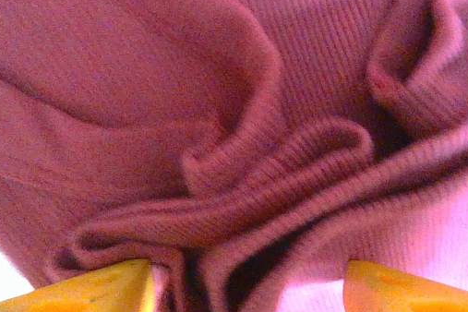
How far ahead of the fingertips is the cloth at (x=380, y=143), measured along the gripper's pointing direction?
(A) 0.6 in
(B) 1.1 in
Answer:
(A) 0.6 in
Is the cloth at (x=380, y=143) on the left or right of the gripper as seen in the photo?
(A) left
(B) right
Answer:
(B) right
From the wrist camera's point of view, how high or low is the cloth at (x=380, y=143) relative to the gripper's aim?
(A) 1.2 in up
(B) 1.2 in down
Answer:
(A) 1.2 in up
